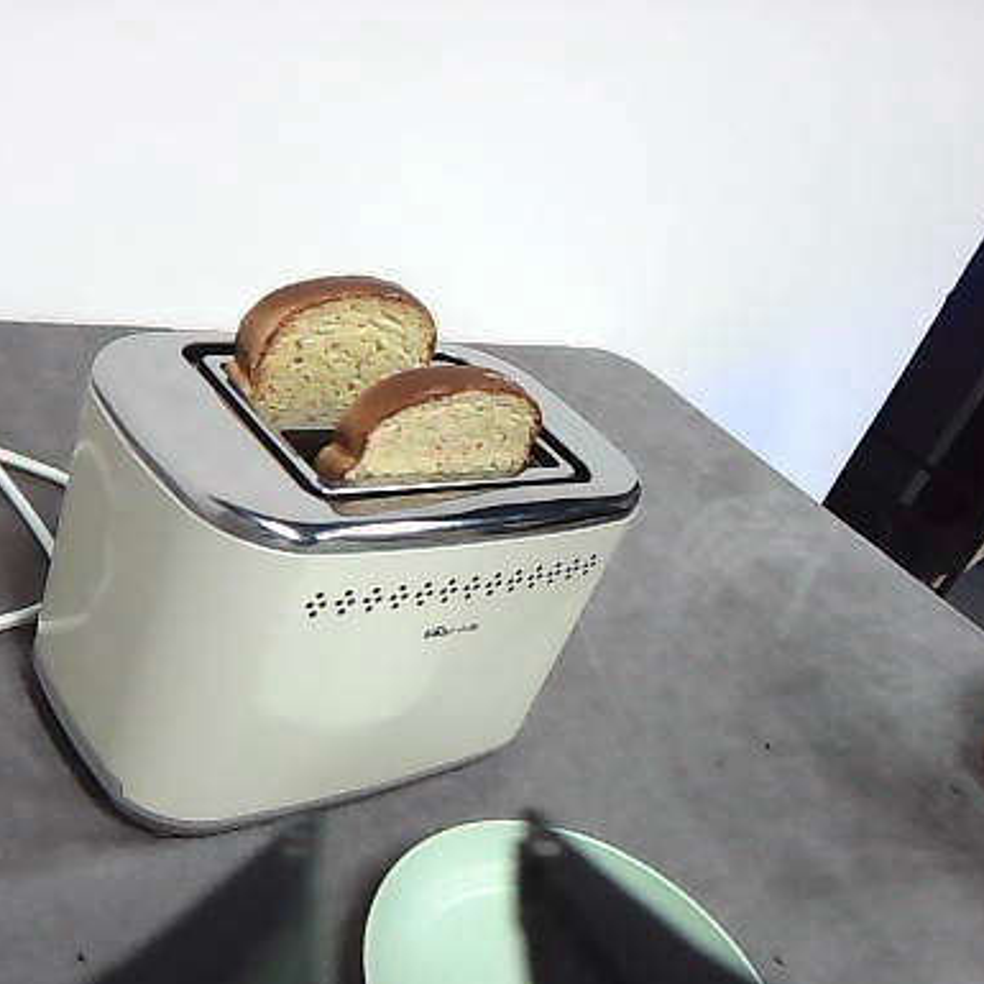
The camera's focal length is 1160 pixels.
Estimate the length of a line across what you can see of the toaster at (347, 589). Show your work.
True size ≈ 24.8 cm
Opposite edges: (51, 575), (587, 602)
Apparent size = √((587 − 51)² + (602 − 575)²) = 537 px
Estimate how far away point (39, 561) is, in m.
0.643
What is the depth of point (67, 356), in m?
0.829
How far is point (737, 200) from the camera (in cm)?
125.6
